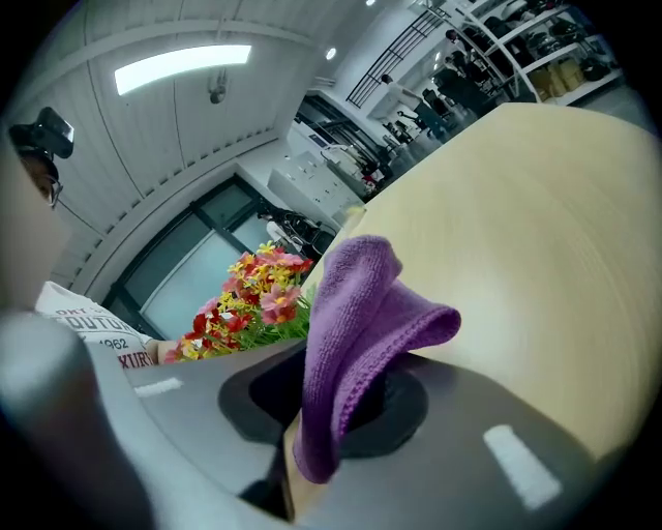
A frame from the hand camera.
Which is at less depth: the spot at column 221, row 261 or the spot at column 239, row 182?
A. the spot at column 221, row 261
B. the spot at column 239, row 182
A
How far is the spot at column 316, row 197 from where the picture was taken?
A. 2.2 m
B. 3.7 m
A
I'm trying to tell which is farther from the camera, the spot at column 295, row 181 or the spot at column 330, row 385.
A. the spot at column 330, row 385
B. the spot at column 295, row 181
B
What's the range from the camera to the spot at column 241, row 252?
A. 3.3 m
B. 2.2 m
B
